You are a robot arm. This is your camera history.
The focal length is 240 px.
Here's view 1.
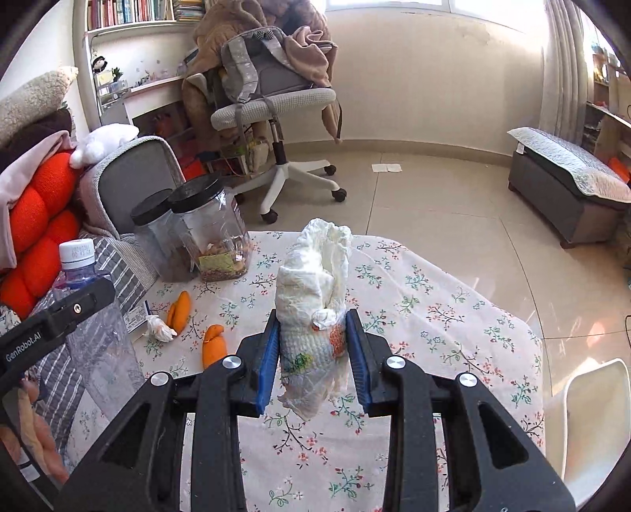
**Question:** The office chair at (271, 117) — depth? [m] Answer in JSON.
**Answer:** {"value_m": 0.73}

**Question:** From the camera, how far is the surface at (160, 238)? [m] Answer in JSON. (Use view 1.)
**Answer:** {"value_m": 0.35}

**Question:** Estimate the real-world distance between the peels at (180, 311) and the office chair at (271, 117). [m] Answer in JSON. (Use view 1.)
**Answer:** {"value_m": 0.69}

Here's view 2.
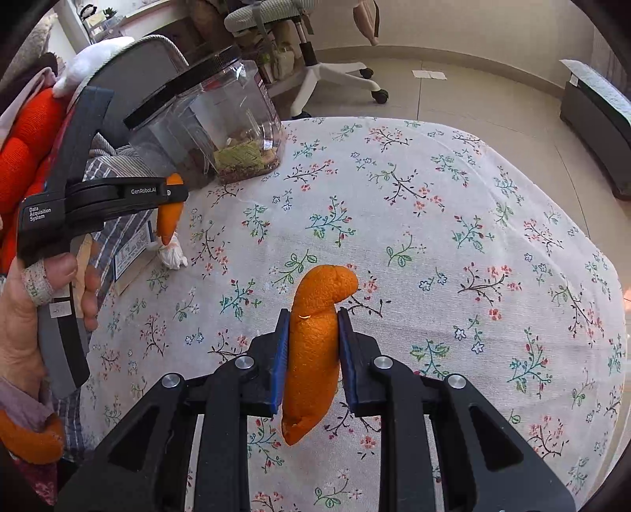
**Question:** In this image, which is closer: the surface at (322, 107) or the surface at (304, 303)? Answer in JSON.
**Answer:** {"value": "surface at (304, 303)"}

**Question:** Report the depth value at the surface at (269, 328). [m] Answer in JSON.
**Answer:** {"value_m": 0.19}

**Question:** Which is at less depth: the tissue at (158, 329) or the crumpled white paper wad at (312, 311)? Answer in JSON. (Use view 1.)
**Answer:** {"value": "crumpled white paper wad"}

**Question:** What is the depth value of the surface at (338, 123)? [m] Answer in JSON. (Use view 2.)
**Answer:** {"value_m": 0.30}

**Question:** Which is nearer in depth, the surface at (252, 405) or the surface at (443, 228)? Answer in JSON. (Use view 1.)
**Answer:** {"value": "surface at (252, 405)"}

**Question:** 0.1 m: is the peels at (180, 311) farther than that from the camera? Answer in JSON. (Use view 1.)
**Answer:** {"value": true}

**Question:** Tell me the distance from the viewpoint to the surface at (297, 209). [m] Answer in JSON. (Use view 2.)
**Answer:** {"value_m": 0.24}

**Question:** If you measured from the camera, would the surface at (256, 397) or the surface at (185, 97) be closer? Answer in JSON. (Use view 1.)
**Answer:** {"value": "surface at (256, 397)"}

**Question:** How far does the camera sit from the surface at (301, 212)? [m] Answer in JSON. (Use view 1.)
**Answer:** {"value_m": 1.03}

